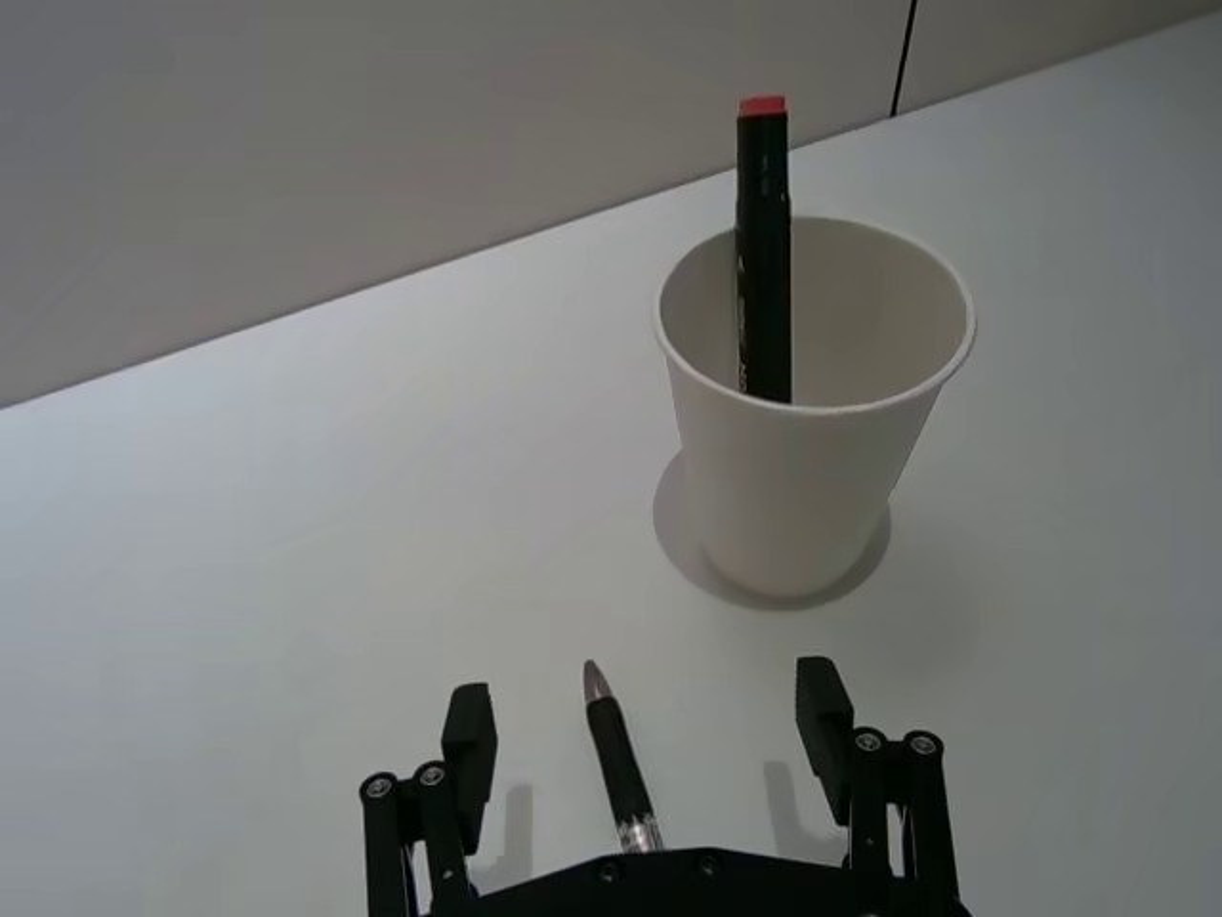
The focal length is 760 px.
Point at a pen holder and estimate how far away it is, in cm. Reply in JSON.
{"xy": [812, 449], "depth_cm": 19.9}
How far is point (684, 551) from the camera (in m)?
0.290
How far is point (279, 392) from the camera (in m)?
0.366
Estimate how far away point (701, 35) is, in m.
0.416
